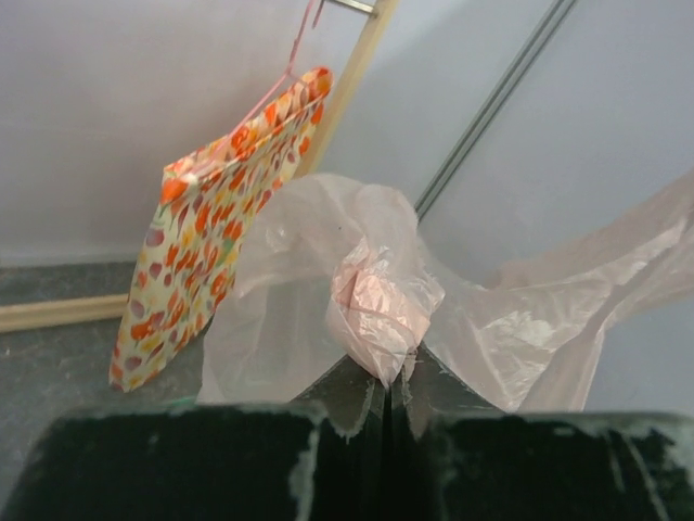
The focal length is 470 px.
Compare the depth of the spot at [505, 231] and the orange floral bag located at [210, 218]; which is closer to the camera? The nearer one is the orange floral bag located at [210, 218].
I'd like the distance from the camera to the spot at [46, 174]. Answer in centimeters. The spot at [46, 174] sits about 70.5 cm away.
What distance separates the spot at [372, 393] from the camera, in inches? Looks like 3.3 in.
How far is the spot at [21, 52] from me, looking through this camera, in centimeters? It's about 58.4 cm away.
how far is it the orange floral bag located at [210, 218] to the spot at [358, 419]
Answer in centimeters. Somewhere around 56.6 cm.
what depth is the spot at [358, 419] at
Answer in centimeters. Maybe 6.8 cm.
